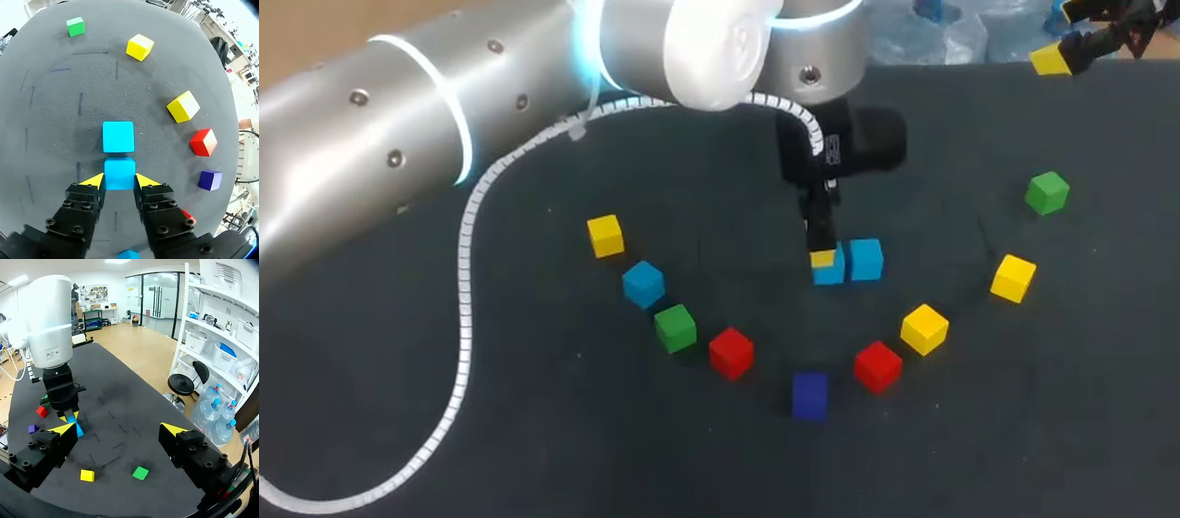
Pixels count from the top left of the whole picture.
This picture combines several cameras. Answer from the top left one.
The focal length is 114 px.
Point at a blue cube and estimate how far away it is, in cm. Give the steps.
Position in the image: (120, 172)
Edge pixels: (104, 174), (135, 174)
Size in the image = 135 − 104 = 31 px
Real size ≈ 2.9 cm
Depth = focal length × real size / size in the image = 114 × 2.9 / 31 = 10.7 cm
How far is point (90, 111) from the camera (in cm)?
13.8
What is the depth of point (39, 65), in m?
0.14
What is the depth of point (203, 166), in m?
0.15
